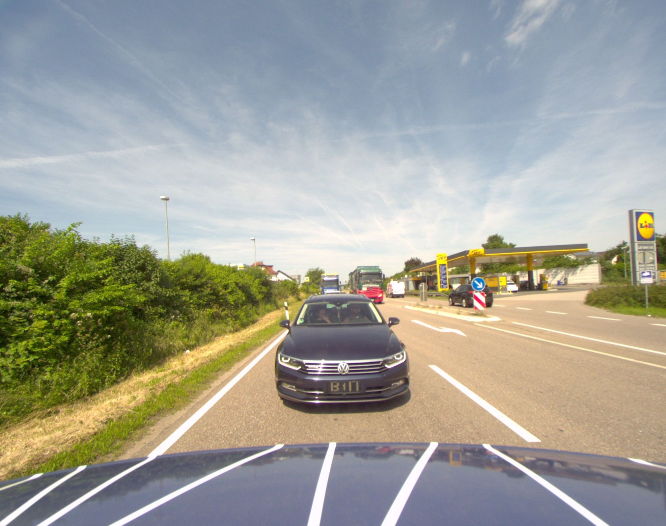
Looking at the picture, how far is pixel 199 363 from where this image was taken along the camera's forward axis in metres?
7.10

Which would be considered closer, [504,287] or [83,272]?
[83,272]

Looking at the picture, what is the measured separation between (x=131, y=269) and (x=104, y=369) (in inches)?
181

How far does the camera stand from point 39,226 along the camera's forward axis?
8.72 metres

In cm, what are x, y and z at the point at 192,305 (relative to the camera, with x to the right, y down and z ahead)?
(-614, 188, 1302)

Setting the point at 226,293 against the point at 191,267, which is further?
the point at 226,293

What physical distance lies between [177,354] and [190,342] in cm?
132

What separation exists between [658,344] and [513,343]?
342cm

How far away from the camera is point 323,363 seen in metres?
3.55

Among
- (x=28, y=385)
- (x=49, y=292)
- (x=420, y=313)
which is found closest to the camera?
(x=28, y=385)

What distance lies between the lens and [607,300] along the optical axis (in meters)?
17.2

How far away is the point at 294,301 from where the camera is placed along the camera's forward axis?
39830 millimetres

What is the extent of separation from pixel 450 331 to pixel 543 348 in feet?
11.8

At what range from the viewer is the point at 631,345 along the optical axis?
300 inches

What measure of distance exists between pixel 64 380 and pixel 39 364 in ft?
1.79

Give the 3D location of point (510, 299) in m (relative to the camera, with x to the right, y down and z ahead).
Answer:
(17.18, 3.61, 28.85)

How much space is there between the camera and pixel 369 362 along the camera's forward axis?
360 centimetres

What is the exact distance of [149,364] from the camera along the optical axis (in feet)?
26.4

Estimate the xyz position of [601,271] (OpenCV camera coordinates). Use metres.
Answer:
(43.56, 1.49, 48.65)

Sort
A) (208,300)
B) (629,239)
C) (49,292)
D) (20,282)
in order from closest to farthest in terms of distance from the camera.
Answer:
(20,282)
(49,292)
(208,300)
(629,239)

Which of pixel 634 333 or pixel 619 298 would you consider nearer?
pixel 634 333

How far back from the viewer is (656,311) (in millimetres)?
13955

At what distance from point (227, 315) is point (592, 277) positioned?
59.4 meters
